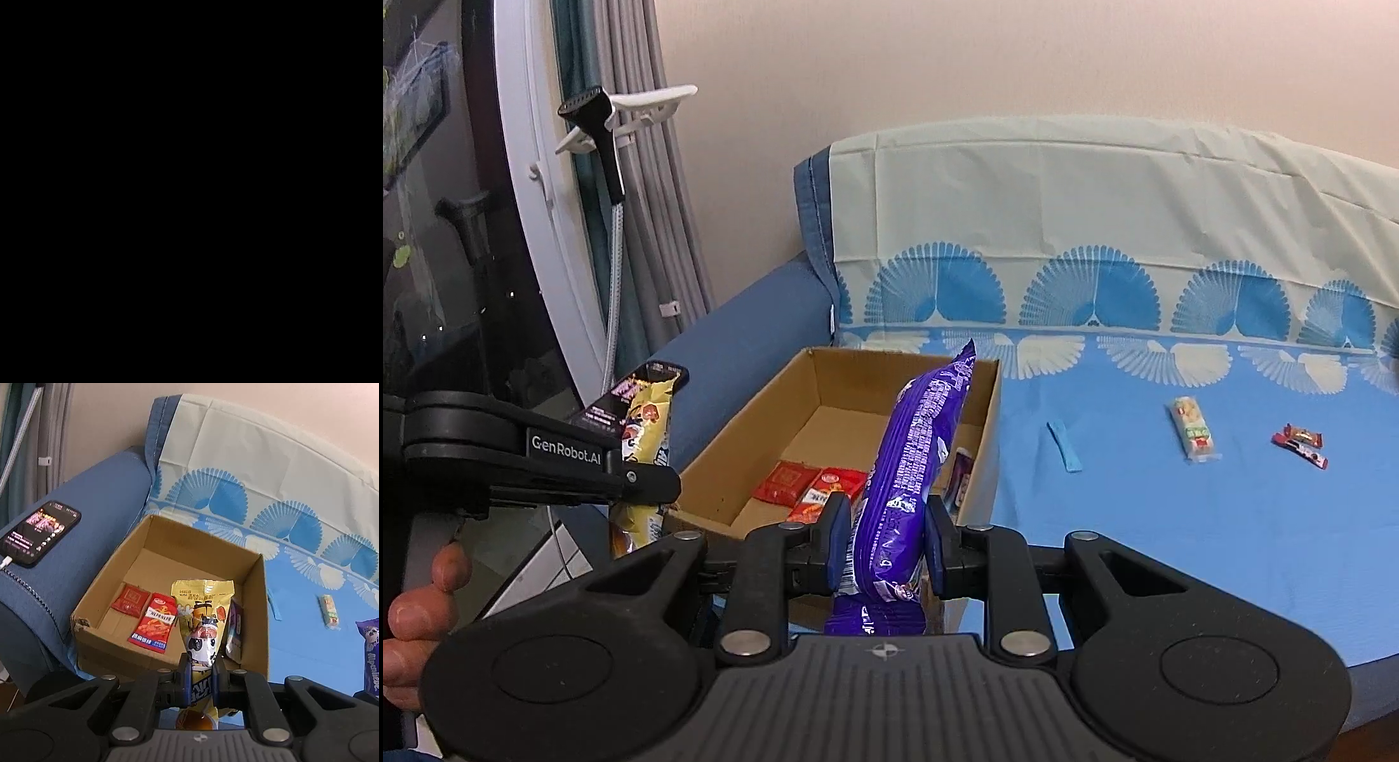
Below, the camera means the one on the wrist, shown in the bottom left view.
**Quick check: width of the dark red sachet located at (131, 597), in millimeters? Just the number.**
52

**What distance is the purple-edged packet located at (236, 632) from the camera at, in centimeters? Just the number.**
48.7

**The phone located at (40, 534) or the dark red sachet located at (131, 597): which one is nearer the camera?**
phone

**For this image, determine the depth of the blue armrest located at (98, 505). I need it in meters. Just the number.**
0.468

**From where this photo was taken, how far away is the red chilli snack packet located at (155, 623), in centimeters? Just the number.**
45.2

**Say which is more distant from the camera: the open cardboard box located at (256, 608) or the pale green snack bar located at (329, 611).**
pale green snack bar

